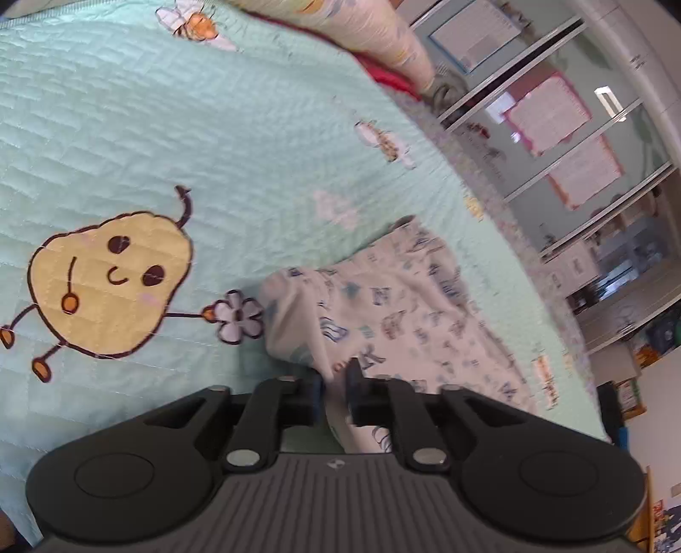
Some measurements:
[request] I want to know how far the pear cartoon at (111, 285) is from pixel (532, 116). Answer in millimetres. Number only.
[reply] 2531
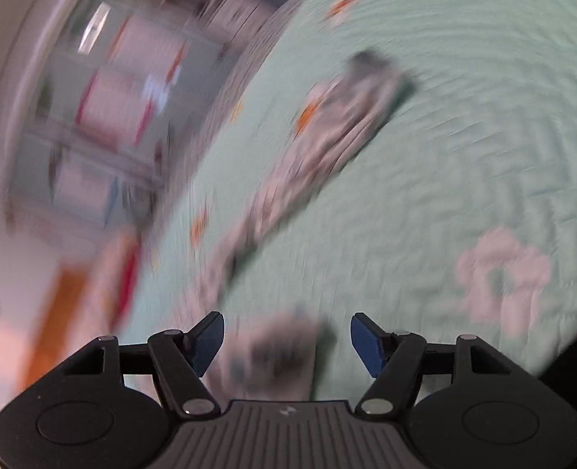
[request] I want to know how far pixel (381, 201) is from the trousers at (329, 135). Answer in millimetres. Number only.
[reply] 127
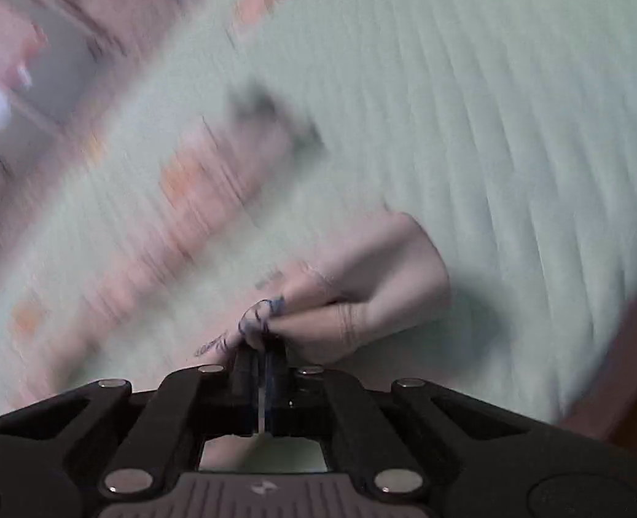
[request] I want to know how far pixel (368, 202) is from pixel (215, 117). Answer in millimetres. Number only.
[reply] 262
